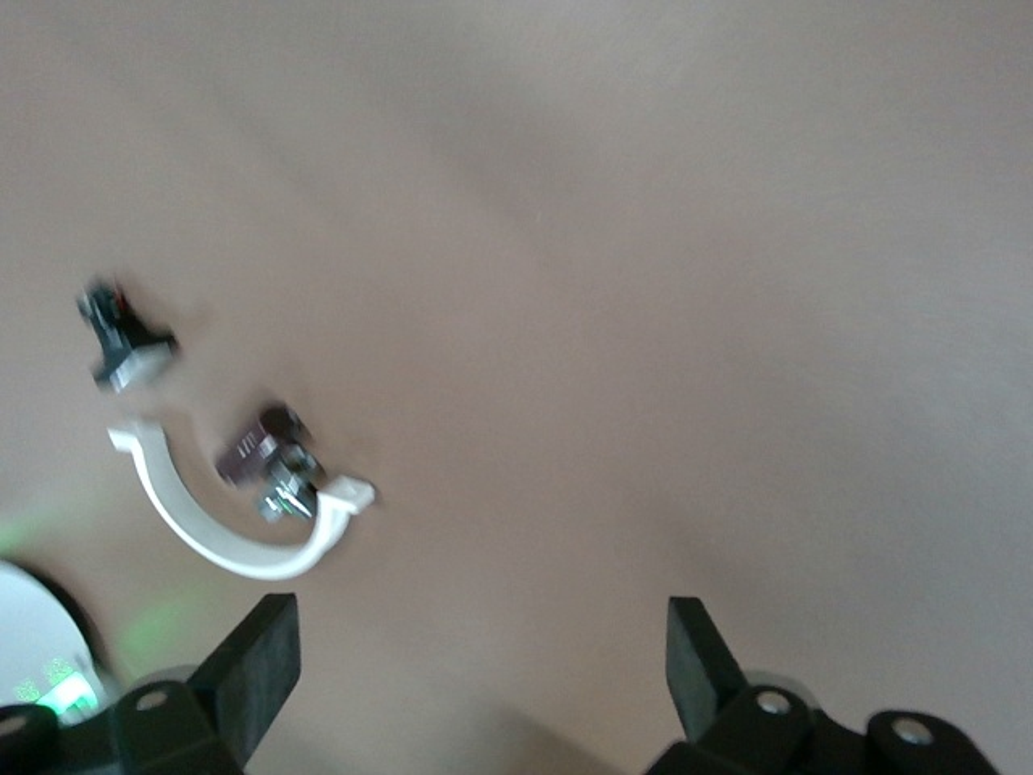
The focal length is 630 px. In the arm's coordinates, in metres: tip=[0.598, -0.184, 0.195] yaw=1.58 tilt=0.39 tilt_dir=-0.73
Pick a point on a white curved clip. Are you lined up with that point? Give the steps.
White curved clip: at (346, 496)
Where the gripper would land: (596, 382)
Gap right in the image ≈ -0.158 m
Gap up in the image ≈ -0.087 m
Image right, in the arm's axes = (cos(yaw), sin(yaw)) = (cos(1.58), sin(1.58)) = (-0.009, 1.000)
Image up, in the arm's axes = (-sin(yaw), cos(yaw)) = (-1.000, -0.009)
Move = gap right × image right + gap up × image up = -0.158 × (-0.009, 1.000) + (-0.087) × (-1.000, -0.009) = (0.088, -0.157) m
Target = tip + move = (0.598, -0.184) + (0.088, -0.157) = (0.686, -0.341) m
Distance to move = √(0.088² + (-0.157)²) = 0.180 m
Lined up (within 0.02 m)? 0.180 ≥ 0.02, so no
